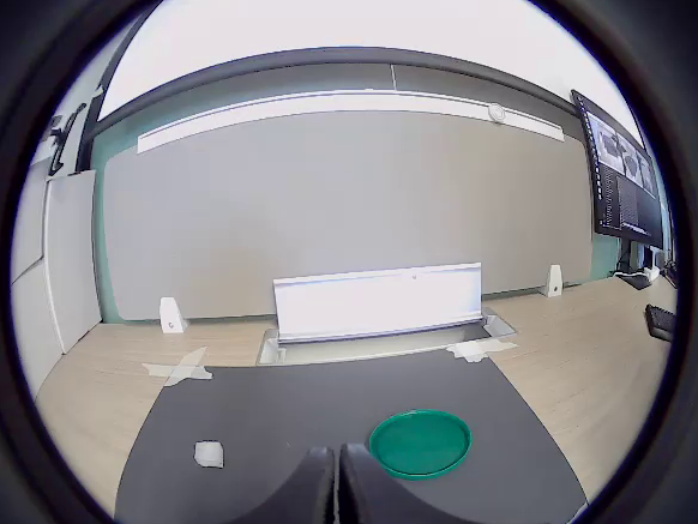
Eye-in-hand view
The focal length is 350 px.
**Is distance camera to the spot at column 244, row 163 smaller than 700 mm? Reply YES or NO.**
YES

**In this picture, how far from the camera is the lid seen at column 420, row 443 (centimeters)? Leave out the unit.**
23.4

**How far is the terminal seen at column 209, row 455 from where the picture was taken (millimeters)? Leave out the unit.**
207

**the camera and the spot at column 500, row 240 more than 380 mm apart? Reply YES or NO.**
YES

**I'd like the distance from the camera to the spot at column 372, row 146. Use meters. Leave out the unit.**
0.443

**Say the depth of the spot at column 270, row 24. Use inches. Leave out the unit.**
14.6

